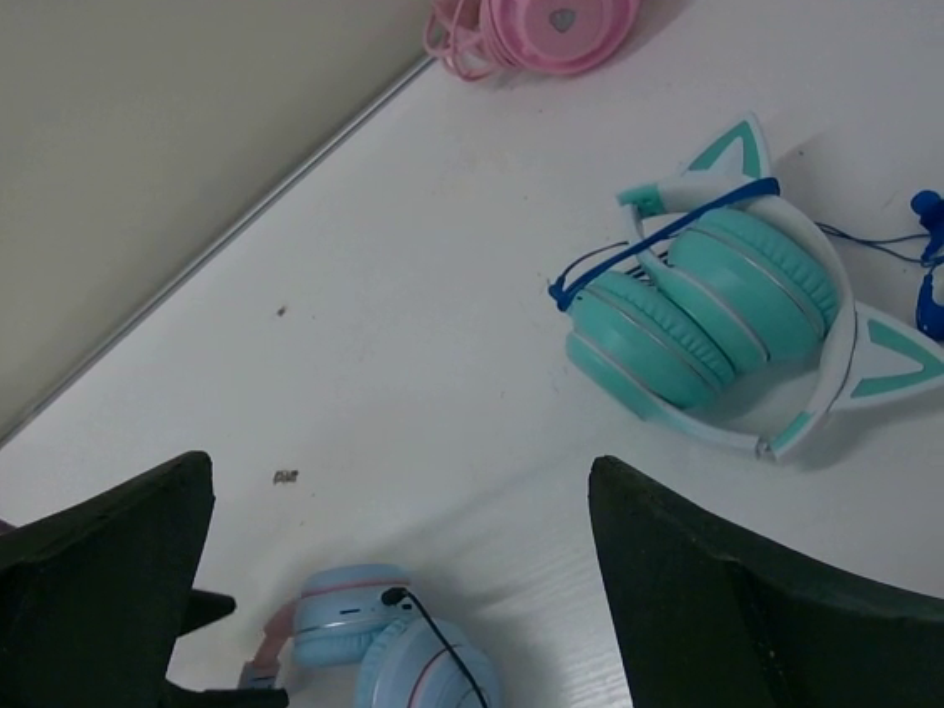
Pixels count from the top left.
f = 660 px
- Determine if the end effector, advanced 20 centimeters along its pointing direction, would still be short of the headphones at pixel (551, 30).
- Yes.
- My fingers vs the blue ear cup at pixel (645, 340): how far apart, left to right? A rough figure will do. Tell me briefly.
- 11 centimeters right or so.
- Where is the headphones at pixel (551, 30) left-right relative to the gripper fingers, and how far? A rough figure will do. Answer in a sentence.
- My estimate is 9 centimeters right.
- What's the along-axis gap between the gripper tips and the blue ear cup at pixel (645, 340)? A rough figure will do. Tell me briefly.
- Estimated 14 centimeters.
